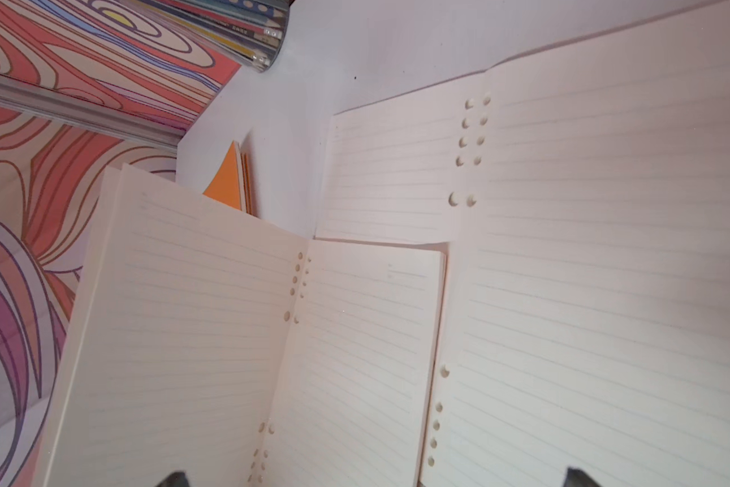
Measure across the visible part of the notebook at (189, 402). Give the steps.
Physical size ~ 20.7 cm
Opposite edges: (57, 380), (421, 442)
Size in the image = sqrt((421 - 57)**2 + (442 - 380)**2) = 369 px
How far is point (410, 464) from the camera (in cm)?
22.1
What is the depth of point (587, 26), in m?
0.165
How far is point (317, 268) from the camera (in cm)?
31.4
